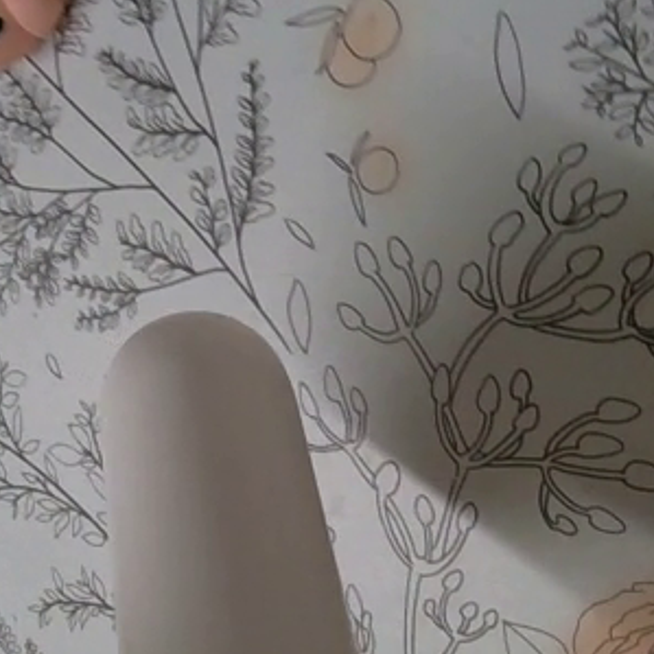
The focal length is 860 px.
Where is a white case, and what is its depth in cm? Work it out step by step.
Location: (230, 591)
Edges: (116, 621), (337, 577)
Size in pixels = √((337 - 116)² + (621 - 577)²) = 225 px
Physical size ≈ 2.1 cm
Depth = focal length · physical size / size in pixels = 860 · 2.1 / 225 = 8.0 cm
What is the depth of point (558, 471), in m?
0.122
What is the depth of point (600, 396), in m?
0.117
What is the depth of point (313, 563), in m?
0.080
